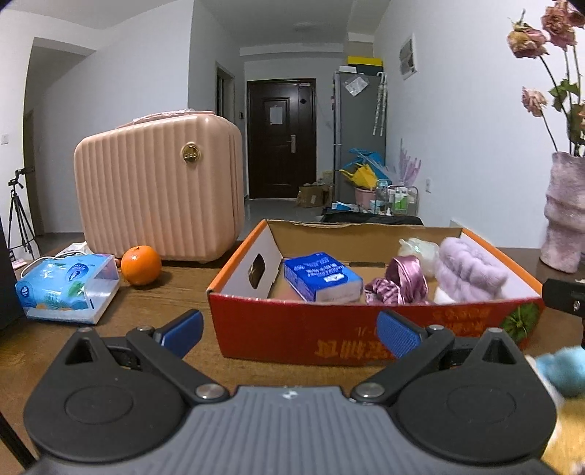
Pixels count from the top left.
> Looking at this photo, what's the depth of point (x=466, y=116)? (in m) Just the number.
1.073
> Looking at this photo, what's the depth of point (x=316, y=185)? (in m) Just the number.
4.390
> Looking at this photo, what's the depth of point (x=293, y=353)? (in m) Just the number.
0.223
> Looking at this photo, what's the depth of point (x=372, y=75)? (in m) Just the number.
2.486
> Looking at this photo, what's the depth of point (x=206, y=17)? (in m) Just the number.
2.241
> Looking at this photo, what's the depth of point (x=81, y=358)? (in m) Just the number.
0.070
